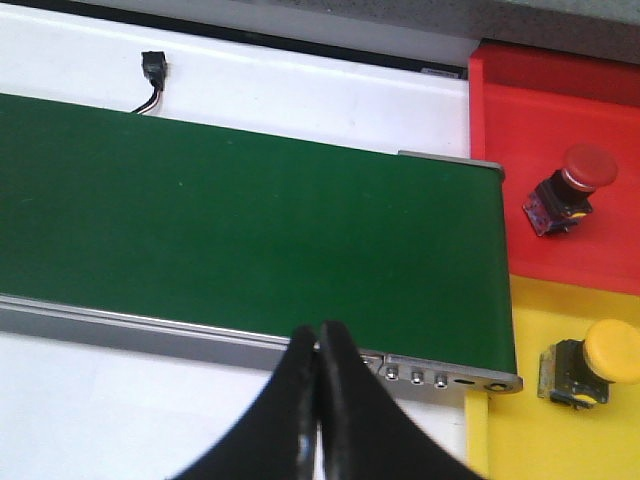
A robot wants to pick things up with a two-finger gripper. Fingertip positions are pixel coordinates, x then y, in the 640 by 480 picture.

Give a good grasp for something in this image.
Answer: [[536, 165], [605, 211]]

